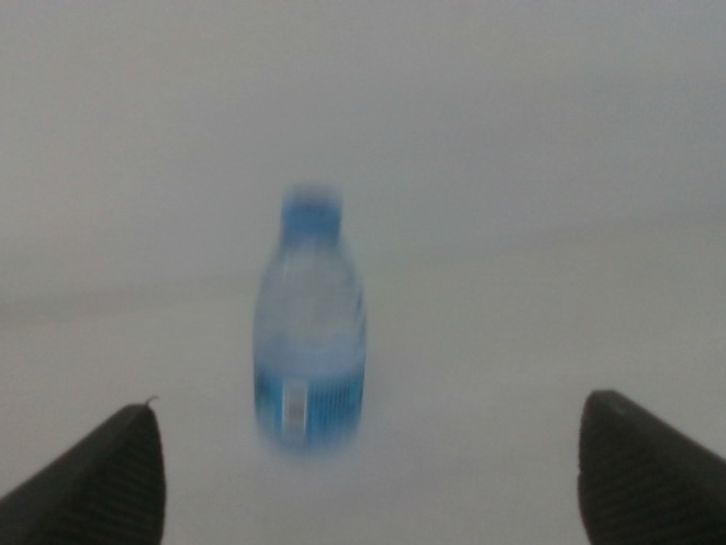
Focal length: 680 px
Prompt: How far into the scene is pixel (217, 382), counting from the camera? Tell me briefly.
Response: The distance between the lens and pixel (217, 382) is 18.8 inches.

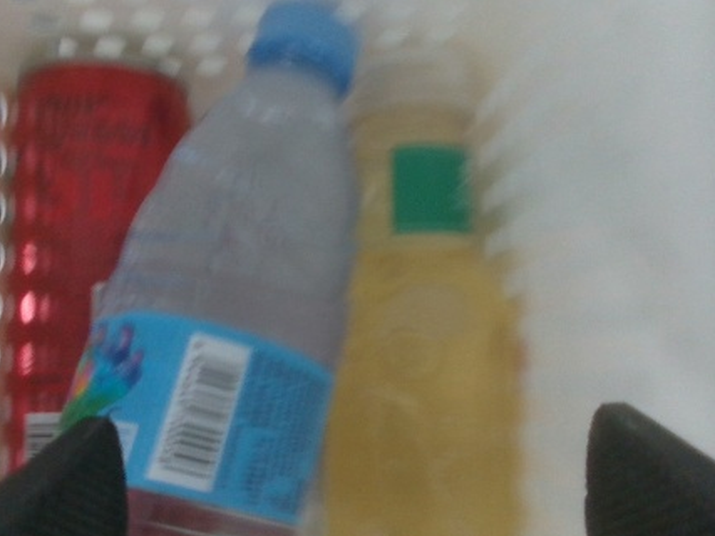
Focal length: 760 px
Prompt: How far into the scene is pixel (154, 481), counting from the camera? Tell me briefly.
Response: The distance between the lens and pixel (154, 481) is 7.0 inches.

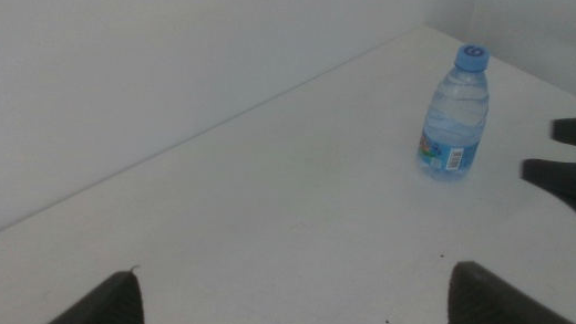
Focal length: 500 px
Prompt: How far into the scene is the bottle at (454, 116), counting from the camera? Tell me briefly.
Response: The distance between the lens and the bottle at (454, 116) is 21.4 inches.

